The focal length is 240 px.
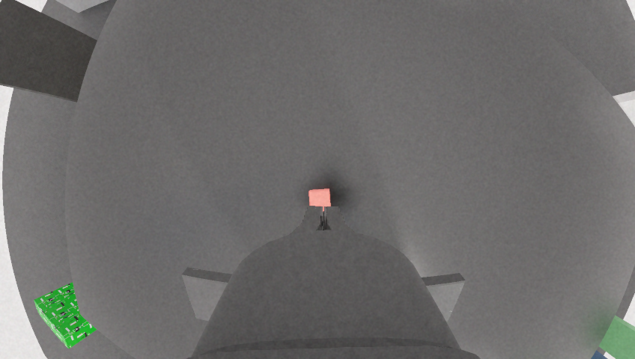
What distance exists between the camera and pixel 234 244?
0.272 m

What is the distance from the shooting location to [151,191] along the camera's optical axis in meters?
0.277

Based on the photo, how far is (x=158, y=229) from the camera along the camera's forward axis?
10.97 inches

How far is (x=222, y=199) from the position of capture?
0.887ft

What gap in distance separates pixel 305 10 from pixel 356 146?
19.1 centimetres

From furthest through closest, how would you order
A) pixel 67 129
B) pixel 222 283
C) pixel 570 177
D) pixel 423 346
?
pixel 67 129 > pixel 570 177 > pixel 222 283 > pixel 423 346

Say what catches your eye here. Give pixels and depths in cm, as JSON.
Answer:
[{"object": "block", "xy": [320, 197], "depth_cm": 24.3}]

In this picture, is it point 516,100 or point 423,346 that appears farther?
point 516,100

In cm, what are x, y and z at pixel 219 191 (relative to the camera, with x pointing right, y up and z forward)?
(-11.9, -1.4, 27.0)

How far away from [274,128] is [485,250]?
315 millimetres

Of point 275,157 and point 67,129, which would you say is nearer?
point 275,157

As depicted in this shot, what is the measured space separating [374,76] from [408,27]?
0.304ft

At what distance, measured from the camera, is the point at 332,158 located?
261 millimetres

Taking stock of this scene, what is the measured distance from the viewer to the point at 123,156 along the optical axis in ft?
0.912

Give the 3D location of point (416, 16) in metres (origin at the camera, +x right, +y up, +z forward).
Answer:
(0.132, 0.218, 0.246)

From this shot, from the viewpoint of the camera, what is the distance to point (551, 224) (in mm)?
246

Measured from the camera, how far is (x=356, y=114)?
25.8cm

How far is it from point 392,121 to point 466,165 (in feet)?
0.359
